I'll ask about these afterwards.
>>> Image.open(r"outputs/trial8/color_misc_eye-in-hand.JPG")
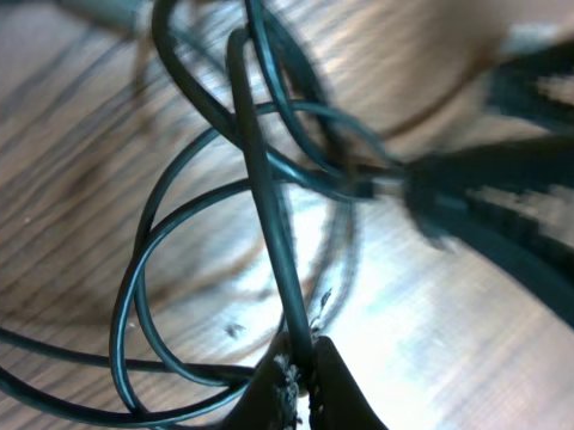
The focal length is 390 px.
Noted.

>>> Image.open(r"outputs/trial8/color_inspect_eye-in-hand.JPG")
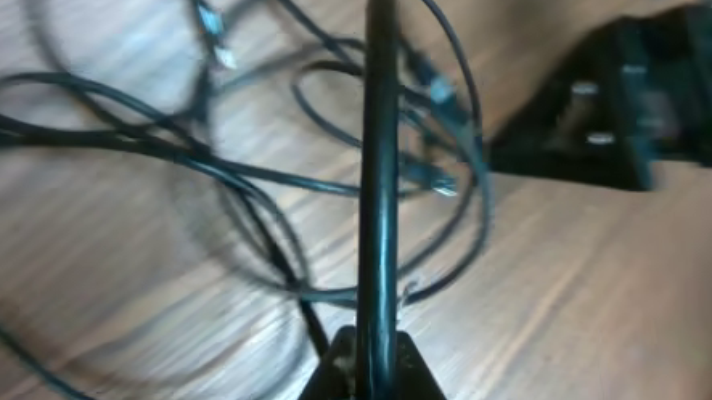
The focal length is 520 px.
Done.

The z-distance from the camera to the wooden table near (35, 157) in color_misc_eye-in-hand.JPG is 0.141 m.
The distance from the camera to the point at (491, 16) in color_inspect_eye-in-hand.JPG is 0.320 m.
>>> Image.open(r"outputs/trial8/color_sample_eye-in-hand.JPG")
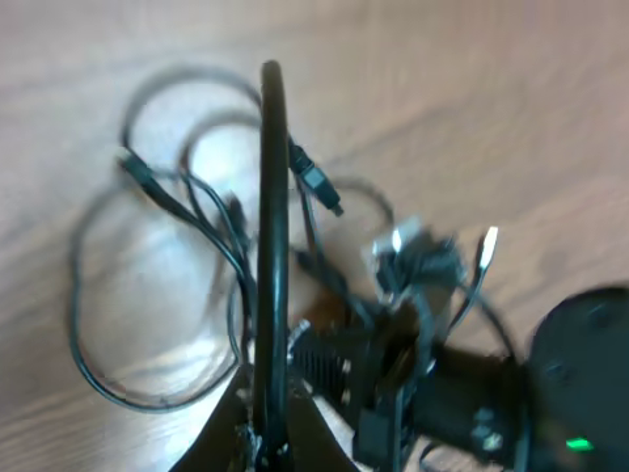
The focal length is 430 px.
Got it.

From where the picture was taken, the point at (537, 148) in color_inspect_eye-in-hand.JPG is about 0.232 m away.
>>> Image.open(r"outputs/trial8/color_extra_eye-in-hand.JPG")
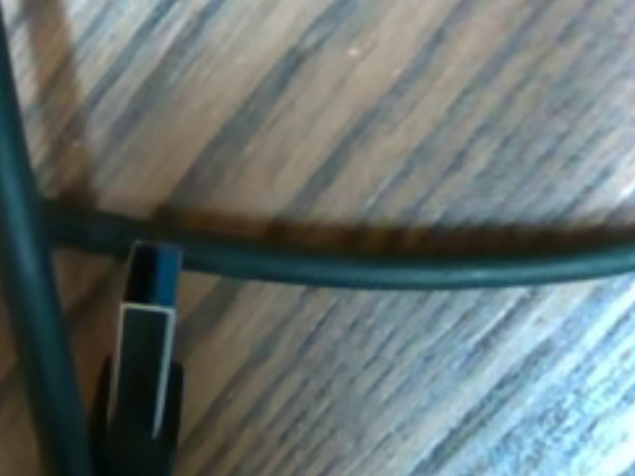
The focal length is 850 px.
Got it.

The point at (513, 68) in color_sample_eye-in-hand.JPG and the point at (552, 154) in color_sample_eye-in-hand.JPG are 0.095 m apart.
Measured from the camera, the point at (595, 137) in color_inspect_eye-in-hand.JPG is 0.209 m away.
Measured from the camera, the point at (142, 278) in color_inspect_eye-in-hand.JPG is 0.256 m away.
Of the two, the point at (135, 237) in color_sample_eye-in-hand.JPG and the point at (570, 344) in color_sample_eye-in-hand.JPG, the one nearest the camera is the point at (570, 344) in color_sample_eye-in-hand.JPG.
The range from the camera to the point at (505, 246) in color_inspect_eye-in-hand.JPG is 0.336 m.
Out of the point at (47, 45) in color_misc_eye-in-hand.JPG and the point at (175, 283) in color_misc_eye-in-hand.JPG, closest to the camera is the point at (47, 45) in color_misc_eye-in-hand.JPG.
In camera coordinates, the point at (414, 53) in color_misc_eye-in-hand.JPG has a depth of 0.172 m.
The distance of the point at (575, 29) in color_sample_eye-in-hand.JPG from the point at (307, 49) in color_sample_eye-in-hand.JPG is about 0.309 m.
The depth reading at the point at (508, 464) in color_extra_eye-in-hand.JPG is 0.093 m.
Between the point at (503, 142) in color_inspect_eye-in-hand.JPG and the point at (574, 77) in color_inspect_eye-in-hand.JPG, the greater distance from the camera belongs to the point at (503, 142) in color_inspect_eye-in-hand.JPG.
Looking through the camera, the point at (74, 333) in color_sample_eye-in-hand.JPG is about 0.277 m away.
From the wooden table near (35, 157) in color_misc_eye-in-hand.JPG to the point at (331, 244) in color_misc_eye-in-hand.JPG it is 0.126 m.
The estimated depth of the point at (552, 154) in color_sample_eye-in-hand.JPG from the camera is 0.452 m.
